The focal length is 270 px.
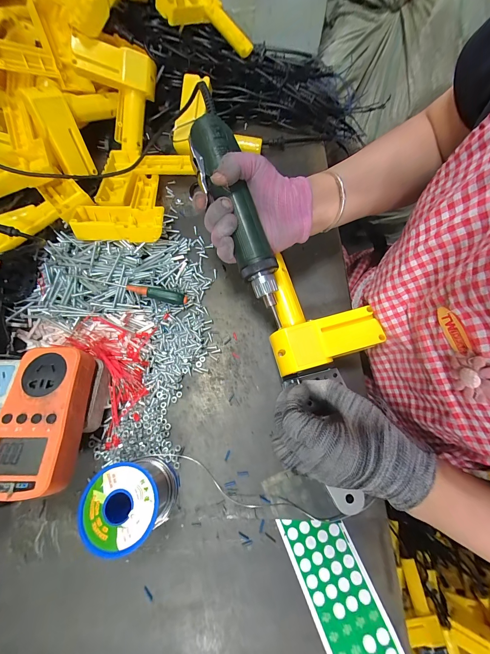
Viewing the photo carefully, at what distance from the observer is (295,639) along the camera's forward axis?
0.243 meters

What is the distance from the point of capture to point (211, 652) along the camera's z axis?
24.1cm

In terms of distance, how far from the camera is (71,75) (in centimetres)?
42.5

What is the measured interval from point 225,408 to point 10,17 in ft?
2.319

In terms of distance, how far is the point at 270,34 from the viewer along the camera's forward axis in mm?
519

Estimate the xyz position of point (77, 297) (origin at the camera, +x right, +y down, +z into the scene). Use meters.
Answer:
(-0.215, -0.039, 0.338)

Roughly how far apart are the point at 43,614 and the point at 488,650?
34.31 inches

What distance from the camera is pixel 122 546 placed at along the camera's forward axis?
21.6 cm

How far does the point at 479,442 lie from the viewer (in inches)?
8.45

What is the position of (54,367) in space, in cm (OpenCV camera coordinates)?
(-18.5, 3.9, 25.8)

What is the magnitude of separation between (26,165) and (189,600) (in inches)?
22.89

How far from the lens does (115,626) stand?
0.817 feet

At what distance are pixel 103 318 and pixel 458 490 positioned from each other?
15.51 inches

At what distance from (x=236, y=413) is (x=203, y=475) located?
0.072 meters

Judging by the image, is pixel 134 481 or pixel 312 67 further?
pixel 312 67

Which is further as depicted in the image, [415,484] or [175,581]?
[175,581]

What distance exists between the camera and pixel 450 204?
207 mm

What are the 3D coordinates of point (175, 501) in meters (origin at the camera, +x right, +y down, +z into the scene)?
(-0.072, 0.180, 0.279)

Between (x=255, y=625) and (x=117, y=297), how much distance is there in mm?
366

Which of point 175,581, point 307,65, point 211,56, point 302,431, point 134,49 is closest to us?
point 302,431

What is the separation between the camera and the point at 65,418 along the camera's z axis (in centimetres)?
24.1

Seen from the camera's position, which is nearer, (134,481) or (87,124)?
(134,481)

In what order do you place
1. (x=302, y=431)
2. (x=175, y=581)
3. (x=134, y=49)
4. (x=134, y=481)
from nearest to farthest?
1. (x=302, y=431)
2. (x=134, y=481)
3. (x=175, y=581)
4. (x=134, y=49)
